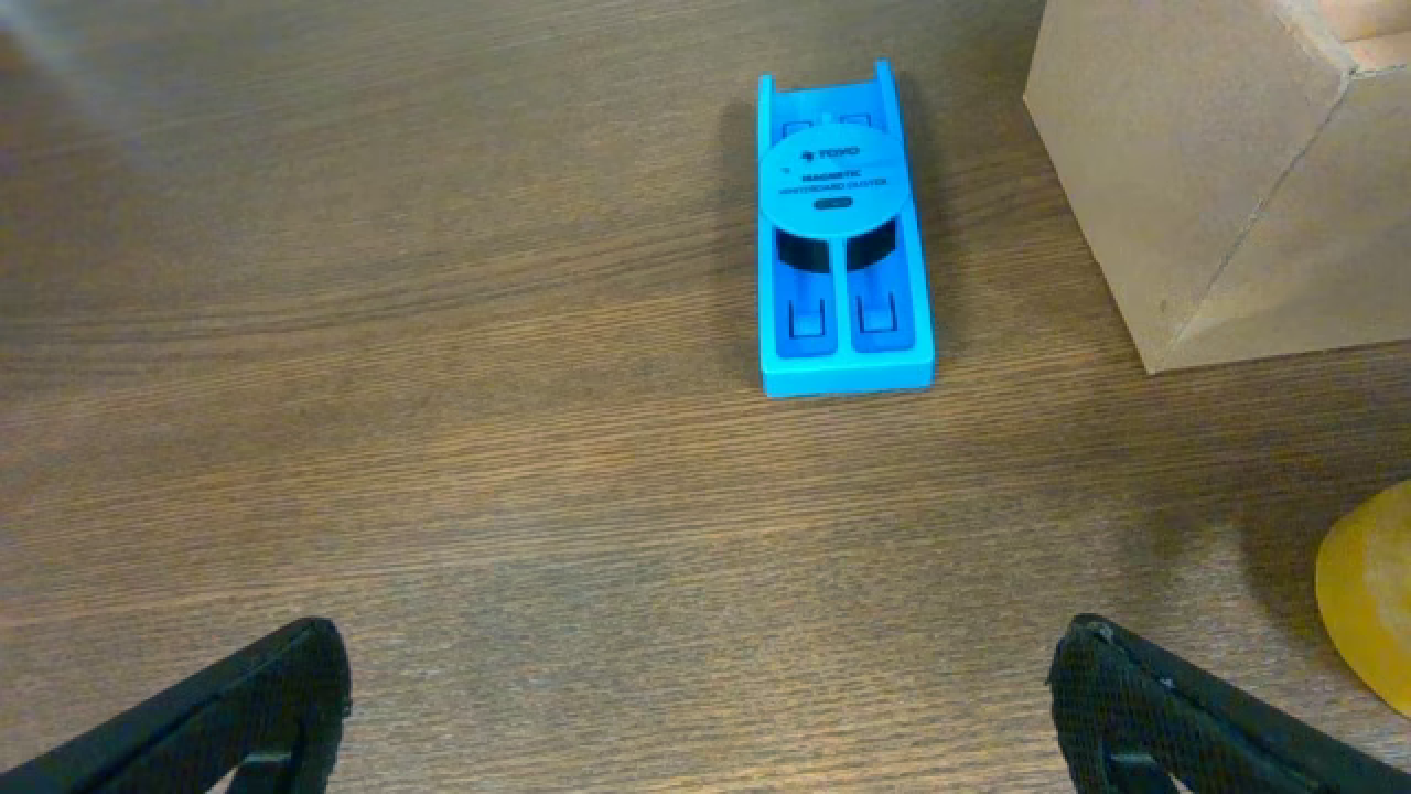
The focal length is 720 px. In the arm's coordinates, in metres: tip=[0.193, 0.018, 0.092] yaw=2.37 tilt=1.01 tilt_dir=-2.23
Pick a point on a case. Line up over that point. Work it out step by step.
Case: pixel (838, 243)
Going straight down, the gripper lands at: (774, 738)
Offset right in the image ≈ 0.029 m
Offset up in the image ≈ 0.141 m
Image right, in the arm's axes = (cos(yaw), sin(yaw)) = (cos(2.37), sin(2.37)) = (-0.717, 0.697)
Image up, in the arm's axes = (-sin(yaw), cos(yaw)) = (-0.697, -0.717)
Move = offset right × image right + offset up × image up = 0.029 × (-0.717, 0.697) + 0.141 × (-0.697, -0.717) = (-0.119, -0.081) m
Target = tip + move = (0.193, 0.018) + (-0.119, -0.081) = (0.074, -0.063) m
Distance to move = √((-0.119)² + (-0.081)²) = 0.144 m
Lined up already (within 0.02 m)? 0.144 ≥ 0.02, so no
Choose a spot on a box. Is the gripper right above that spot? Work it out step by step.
Box: pixel (1202, 157)
Going straight down, the gripper lands at: (774, 738)
Offset right in the image ≈ 0.117 m
Offset up in the image ≈ 0.122 m
Image right, in the arm's axes = (cos(yaw), sin(yaw)) = (cos(2.37), sin(2.37)) = (-0.717, 0.697)
Image up, in the arm's axes = (-sin(yaw), cos(yaw)) = (-0.697, -0.717)
Move = offset right × image right + offset up × image up = 0.117 × (-0.717, 0.697) + 0.122 × (-0.697, -0.717) = (-0.169, -0.006) m
Target = tip + move = (0.193, 0.018) + (-0.169, -0.006) = (0.024, 0.012) m
Distance to move = √((-0.169)² + (-0.006)²) = 0.169 m
Lined up (within 0.02 m)? 0.169 ≥ 0.02, so no
